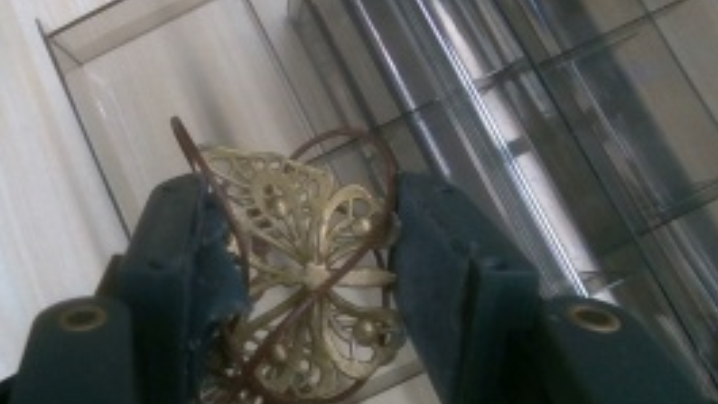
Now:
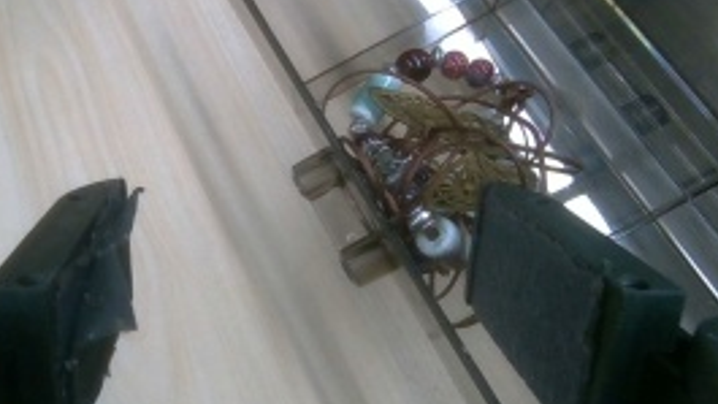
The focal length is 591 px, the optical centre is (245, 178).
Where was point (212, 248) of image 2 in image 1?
hidden
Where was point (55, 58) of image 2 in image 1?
out of view
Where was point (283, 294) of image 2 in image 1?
hidden
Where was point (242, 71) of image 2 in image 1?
[138, 146]
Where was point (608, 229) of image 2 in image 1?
hidden
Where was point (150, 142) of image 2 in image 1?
[53, 210]
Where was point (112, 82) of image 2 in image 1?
[20, 150]
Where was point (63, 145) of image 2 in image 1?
out of view
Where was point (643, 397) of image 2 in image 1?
on the gripper
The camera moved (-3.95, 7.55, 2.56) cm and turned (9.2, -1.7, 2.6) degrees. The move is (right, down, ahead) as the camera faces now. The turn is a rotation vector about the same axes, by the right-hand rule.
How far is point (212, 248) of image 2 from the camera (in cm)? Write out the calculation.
Same point in image 1: hidden, so can't triangulate
Estimated depth ≈ 22.2 cm
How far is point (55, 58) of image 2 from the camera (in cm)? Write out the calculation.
Same point in image 1: out of view, so can't triangulate
Estimated depth ≈ 25.3 cm
